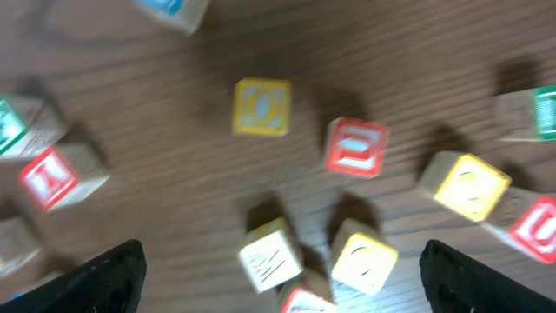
Which sits closer to the frame's left border: the yellow cube at <263, 95> or the red-lettered cube at <358, 137>?
[a] the yellow cube
[b] the red-lettered cube
a
If the image were flipped left-to-right, on which side of the yellow cube at <263, 95> would the red-lettered cube at <358, 137> be, right or left?
[a] left
[b] right
a
